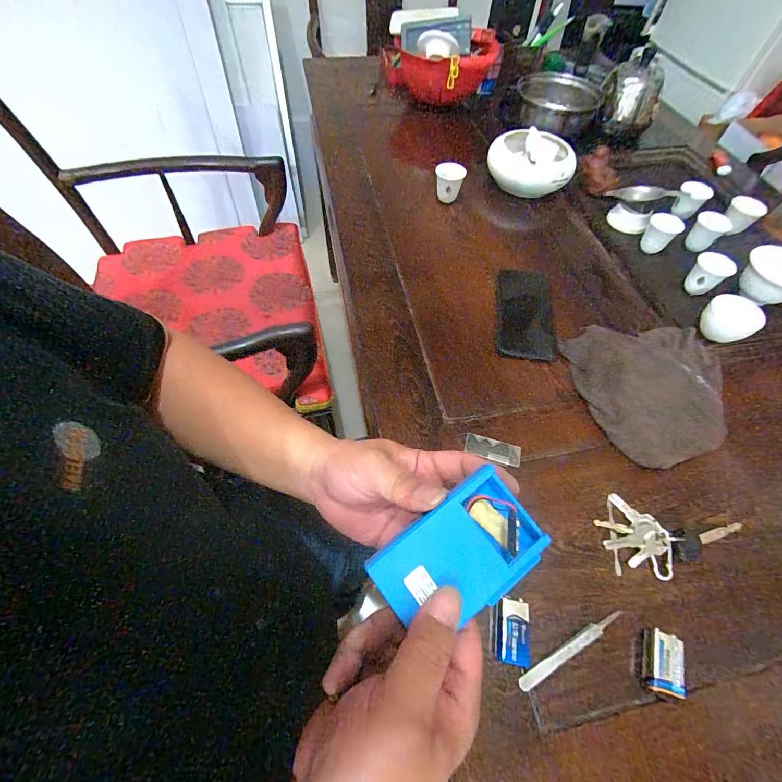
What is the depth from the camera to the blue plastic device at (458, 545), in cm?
23.3
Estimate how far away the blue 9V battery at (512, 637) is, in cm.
31.5
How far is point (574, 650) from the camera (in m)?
0.315
